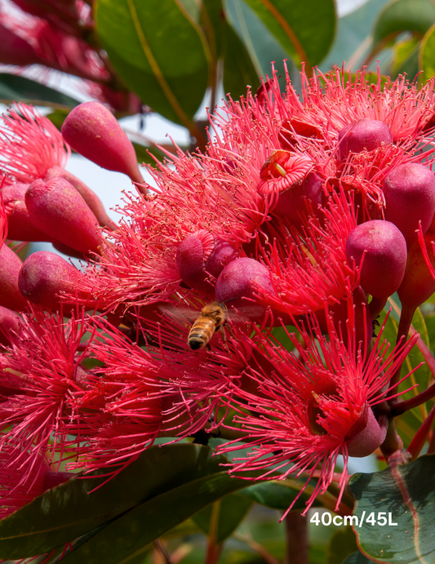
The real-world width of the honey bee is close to 0.5 cm.
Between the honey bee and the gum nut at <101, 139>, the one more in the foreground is the honey bee.
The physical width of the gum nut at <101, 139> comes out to 1.3 cm.
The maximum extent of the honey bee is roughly 1.3 cm.
